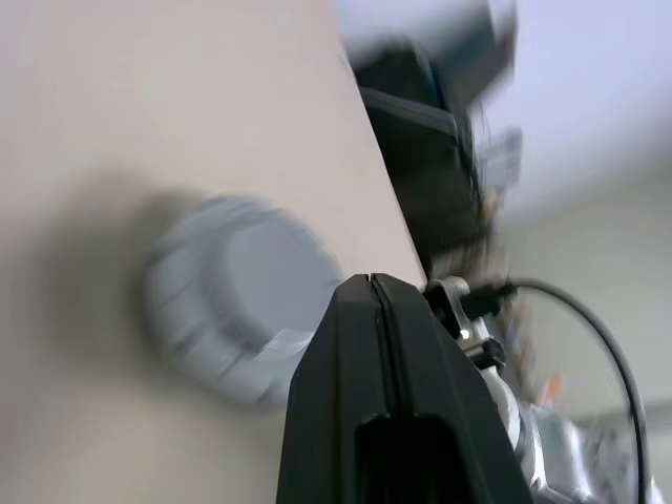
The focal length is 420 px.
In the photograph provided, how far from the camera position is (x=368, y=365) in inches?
2.48

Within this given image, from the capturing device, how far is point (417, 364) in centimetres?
6.2

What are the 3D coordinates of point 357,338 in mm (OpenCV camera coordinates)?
(3, 14, 67)

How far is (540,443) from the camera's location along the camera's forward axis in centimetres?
28.7

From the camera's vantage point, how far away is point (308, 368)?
67 millimetres

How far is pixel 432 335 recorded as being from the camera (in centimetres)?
6.8

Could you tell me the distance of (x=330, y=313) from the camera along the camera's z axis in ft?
0.243

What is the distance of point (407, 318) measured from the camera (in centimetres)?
7.0

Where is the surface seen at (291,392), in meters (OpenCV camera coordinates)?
(-0.007, 0.022, 0.066)

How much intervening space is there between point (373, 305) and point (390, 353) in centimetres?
1.0

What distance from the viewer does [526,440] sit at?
0.283 meters

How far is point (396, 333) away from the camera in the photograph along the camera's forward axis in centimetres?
6.8

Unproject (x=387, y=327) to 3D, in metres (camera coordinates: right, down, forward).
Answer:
(0.009, 0.012, 0.070)
